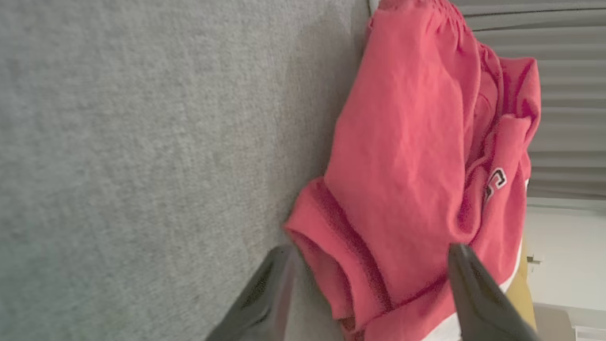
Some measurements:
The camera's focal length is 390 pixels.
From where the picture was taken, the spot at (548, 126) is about 304.0cm away.
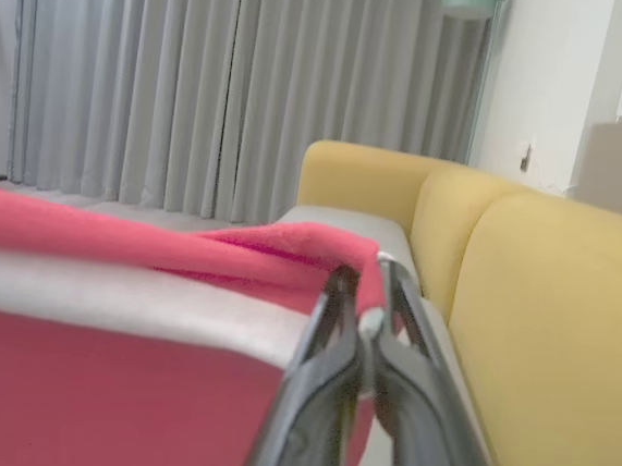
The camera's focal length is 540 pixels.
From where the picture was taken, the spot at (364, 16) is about 326.6cm away.
